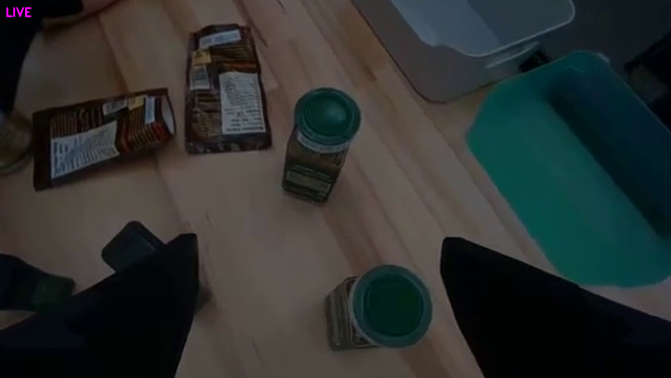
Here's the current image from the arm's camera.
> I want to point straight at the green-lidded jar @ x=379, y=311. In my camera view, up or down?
down
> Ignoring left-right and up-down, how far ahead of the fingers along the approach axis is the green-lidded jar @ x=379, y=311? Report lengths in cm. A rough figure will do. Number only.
9
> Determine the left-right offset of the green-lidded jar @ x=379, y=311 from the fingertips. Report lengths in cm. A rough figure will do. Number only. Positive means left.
-4
